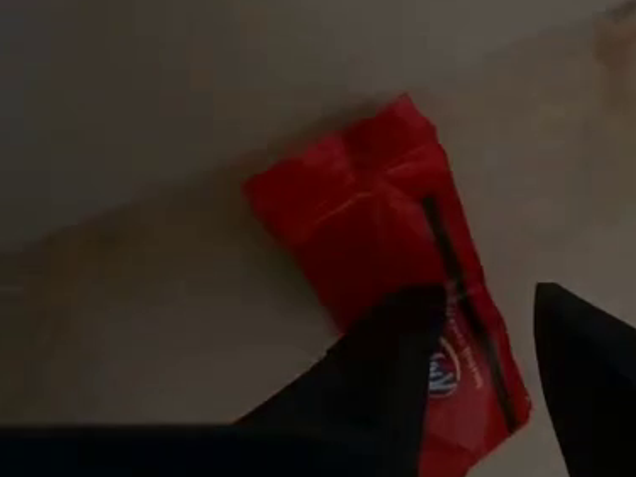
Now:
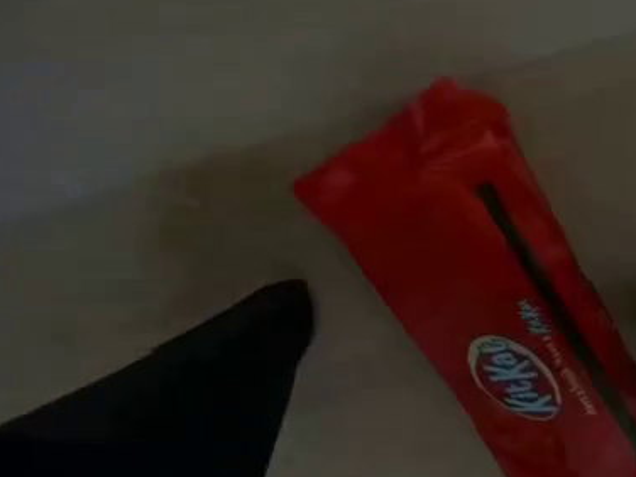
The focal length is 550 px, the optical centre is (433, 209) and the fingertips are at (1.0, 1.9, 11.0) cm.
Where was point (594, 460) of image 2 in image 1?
[475, 426]
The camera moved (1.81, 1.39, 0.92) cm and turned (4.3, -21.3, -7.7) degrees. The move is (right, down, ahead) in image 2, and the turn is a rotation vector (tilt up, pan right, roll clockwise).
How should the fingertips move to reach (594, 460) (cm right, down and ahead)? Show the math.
Same point in image 1: (475, 426)
Lens distortion: small
Corrected for the turn = (475, 426) rotated by (-4.3, 21.3, 7.7) degrees = (664, 519)
Parallax in x = 664 - 594 = 70 px
Pixels from centre = 664 - 433 = 231 px
Depth = (focal length * move right - pixels from centre * move ahead) / parallax = (550 * 1.81 - 231 * 0.92) / 70 = (995.5 - 212.52) / 70 = 782.98 / 70 = 11.2 cm
Right of the camera = (x - centre x) * depth / focal length = (594 - 433) * 11.2 / 550 = 3.3 cm
Down from the camera = (y - centre y) * depth / focal length = (460 - 209) * 11.2 / 550 = 5.1 cm
From the fingertips = (right, down, depth) - fingertips = (3.3, 5.1, 11.2) - (1.0, 1.9, 11.0) = (2.3, 3.2, 0.2) cm
Between the fingers? no
